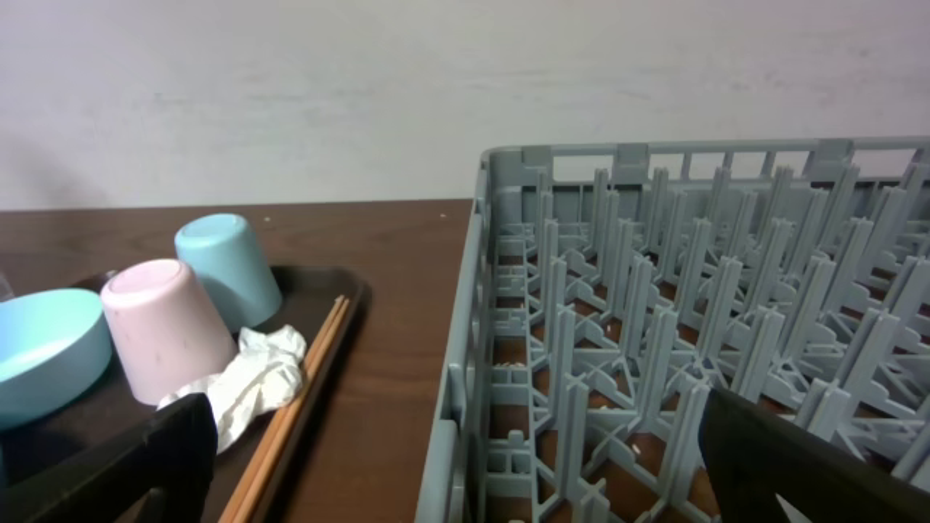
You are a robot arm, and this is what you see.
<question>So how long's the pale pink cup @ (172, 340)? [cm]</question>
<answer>8.8 cm</answer>
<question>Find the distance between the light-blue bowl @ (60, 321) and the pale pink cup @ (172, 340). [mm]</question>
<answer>152 mm</answer>
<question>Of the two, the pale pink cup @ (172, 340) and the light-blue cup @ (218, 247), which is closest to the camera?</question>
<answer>The pale pink cup</answer>
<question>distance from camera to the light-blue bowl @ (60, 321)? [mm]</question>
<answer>383 mm</answer>
